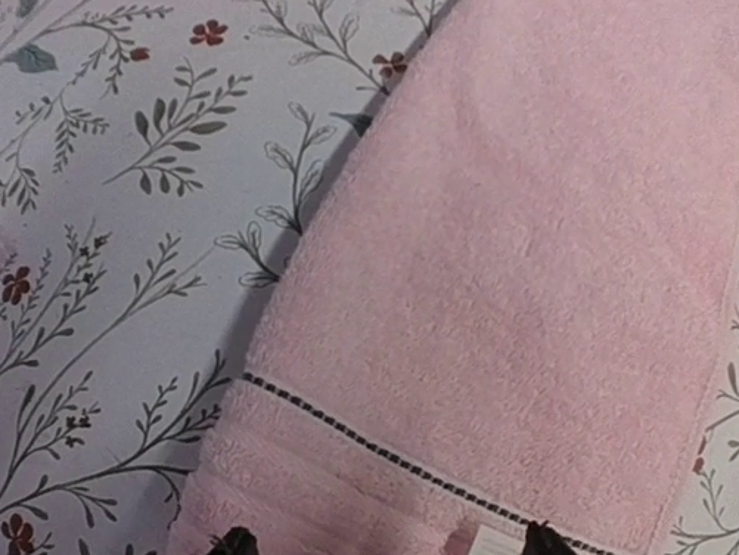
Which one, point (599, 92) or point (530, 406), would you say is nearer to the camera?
point (530, 406)

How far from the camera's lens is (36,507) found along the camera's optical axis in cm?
13.3

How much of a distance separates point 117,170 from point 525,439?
0.562ft

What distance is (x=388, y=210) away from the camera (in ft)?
0.538

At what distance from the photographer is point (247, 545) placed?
8.5 centimetres

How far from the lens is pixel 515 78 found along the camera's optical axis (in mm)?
182

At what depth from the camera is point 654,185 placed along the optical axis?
0.175 meters

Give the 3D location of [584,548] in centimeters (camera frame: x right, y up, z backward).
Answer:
(6.9, -8.7, -13.6)

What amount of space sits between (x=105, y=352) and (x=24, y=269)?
0.050 meters

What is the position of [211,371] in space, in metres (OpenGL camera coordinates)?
(-0.050, -0.029, -0.150)

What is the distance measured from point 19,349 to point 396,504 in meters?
0.139

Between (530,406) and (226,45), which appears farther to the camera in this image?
(226,45)

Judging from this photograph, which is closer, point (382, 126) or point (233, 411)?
point (233, 411)

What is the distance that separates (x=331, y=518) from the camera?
130mm

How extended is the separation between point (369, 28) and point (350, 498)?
0.582ft

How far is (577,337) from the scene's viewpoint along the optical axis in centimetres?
15.7

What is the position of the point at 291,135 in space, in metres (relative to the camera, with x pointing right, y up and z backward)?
(-0.028, 0.052, -0.177)

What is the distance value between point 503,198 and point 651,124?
0.082 m

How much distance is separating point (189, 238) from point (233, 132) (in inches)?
1.72

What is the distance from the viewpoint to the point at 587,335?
157 millimetres

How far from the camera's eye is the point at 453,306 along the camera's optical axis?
0.518ft
